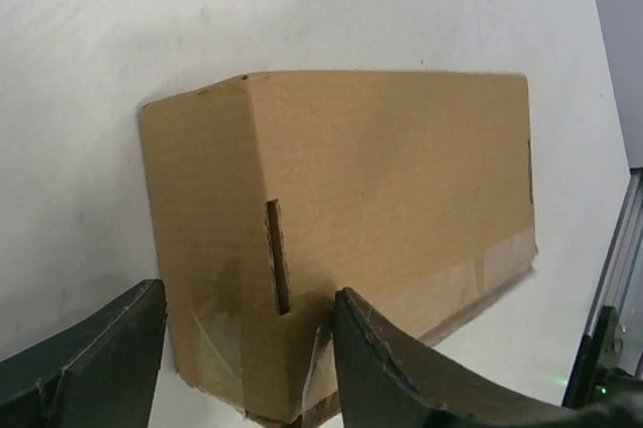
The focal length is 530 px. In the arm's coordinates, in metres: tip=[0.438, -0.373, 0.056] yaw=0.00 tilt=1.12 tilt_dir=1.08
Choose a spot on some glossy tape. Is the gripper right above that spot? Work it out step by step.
Glossy tape: at (470, 277)
Going straight down, the gripper lands at: (246, 296)
Gap right in the image ≈ 0.110 m
Gap up in the image ≈ 0.003 m
Image right, in the arm's axes = (cos(yaw), sin(yaw)) = (cos(0.00), sin(0.00)) = (1.000, 0.000)
Image up, in the arm's axes = (-sin(yaw), cos(yaw)) = (0.000, 1.000)
Move = gap right · image right + gap up · image up = 0.110 · (1.000, 0.000) + 0.003 · (0.000, 1.000) = (0.110, 0.003) m
Goal = tip + move = (0.438, -0.373) + (0.110, 0.003) = (0.548, -0.370) m
Length of the move = √(0.110² + 0.003²) = 0.110 m
Lined up (within 0.02 m)? 0.110 ≥ 0.02, so no
